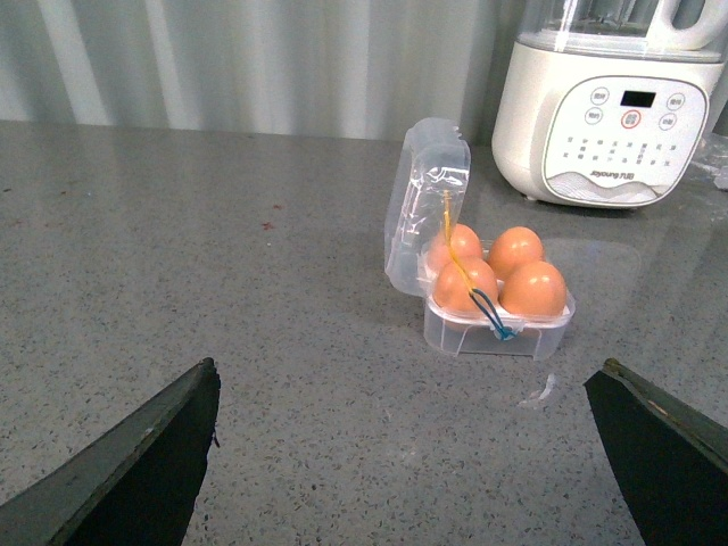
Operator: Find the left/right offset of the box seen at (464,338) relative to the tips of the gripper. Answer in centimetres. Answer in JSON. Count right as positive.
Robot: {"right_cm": 5.8}
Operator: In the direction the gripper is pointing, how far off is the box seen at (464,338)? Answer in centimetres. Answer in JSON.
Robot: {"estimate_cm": 16.3}
